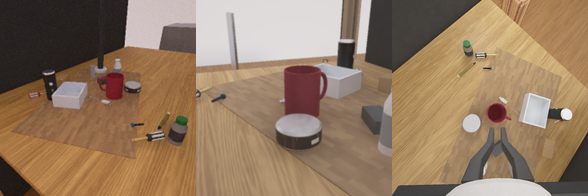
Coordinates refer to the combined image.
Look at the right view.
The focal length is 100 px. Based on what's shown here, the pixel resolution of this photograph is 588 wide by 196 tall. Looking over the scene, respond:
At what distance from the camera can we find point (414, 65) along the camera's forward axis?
1.681 feet

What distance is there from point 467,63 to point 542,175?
685mm

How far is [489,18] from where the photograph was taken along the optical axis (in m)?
0.569

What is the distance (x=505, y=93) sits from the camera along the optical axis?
0.519 metres

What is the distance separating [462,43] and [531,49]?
0.387m

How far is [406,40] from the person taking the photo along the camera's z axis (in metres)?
0.459

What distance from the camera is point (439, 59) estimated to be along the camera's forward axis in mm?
523

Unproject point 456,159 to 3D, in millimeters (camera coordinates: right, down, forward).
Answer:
(-148, 278, 469)

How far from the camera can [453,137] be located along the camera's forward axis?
48.2 centimetres

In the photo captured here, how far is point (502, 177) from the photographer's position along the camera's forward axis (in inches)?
18.47

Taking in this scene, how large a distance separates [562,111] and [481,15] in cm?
64.8

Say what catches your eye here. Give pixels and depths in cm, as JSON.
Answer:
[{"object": "USB stick", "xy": [502, 100], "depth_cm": 50.5}, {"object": "block", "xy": [497, 149], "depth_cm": 45.6}, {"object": "marker", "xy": [466, 70], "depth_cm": 51.1}, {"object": "can", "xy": [471, 123], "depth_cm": 45.8}, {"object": "bolt", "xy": [488, 68], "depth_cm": 51.9}, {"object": "bin", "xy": [535, 110], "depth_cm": 51.4}]

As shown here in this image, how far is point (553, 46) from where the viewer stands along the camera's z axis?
154.8cm

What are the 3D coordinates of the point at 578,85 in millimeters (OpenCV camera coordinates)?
(533, -74, 553)

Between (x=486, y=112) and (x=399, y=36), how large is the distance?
47.2cm
